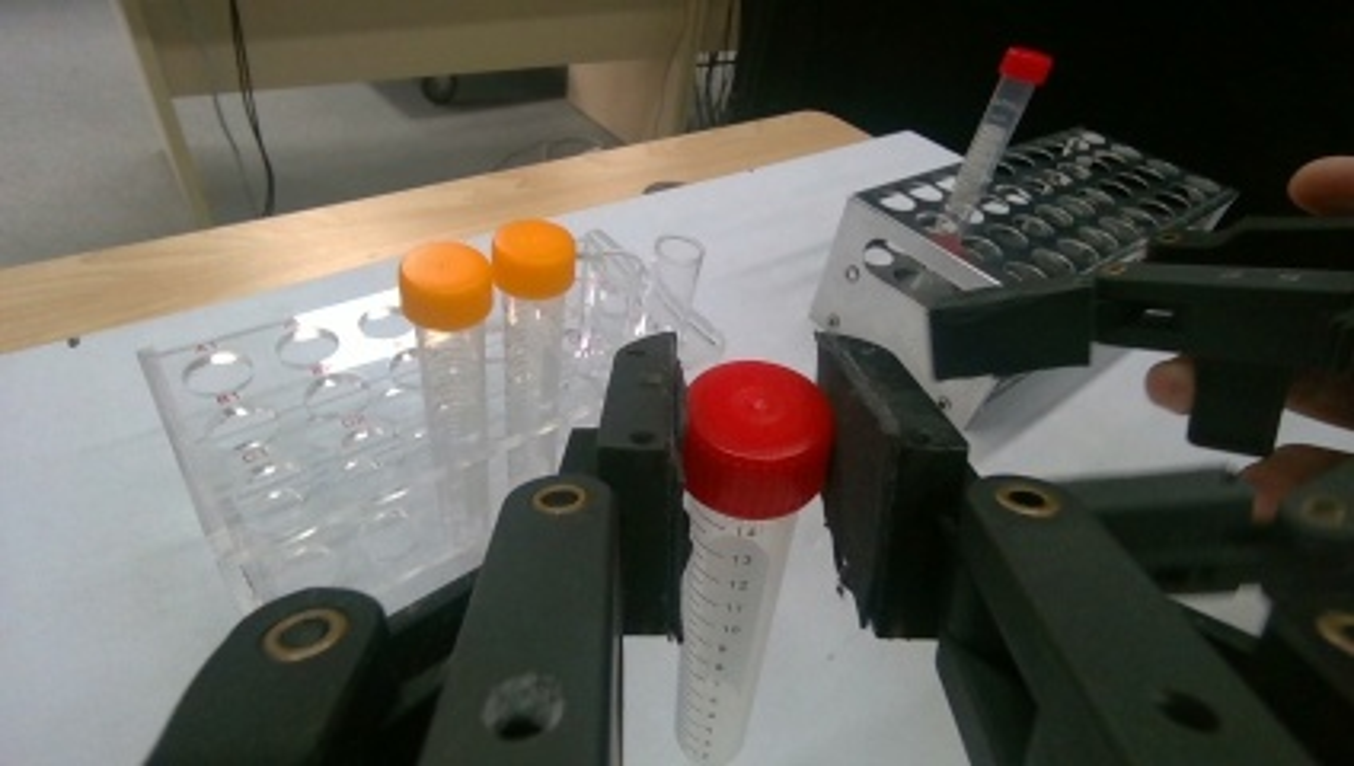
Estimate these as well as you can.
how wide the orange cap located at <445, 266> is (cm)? 1.9 cm
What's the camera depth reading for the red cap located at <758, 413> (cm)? 9.2 cm
